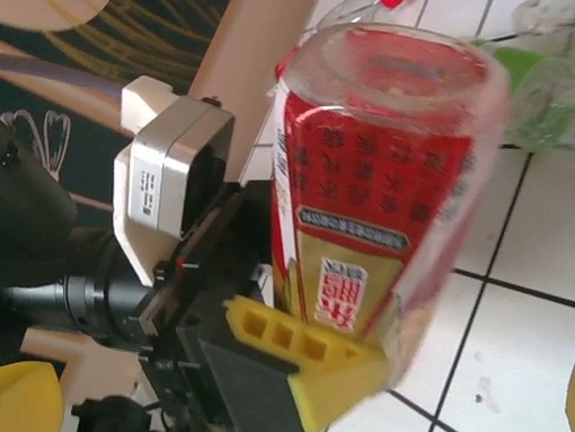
Question: Check if the spot at pixel (64, 386) is closer to camera than the spot at pixel (495, 3).
Answer: no

Question: How far does the spot at pixel (486, 255) lie from the point of view of this shot? Answer in centimetres. Say it as you would aloud.
Answer: thirty-six centimetres

Question: What is the distance between the camera and the spot at pixel (429, 92)? Answer in centimetres. Say it as you would aloud.
Answer: fifteen centimetres

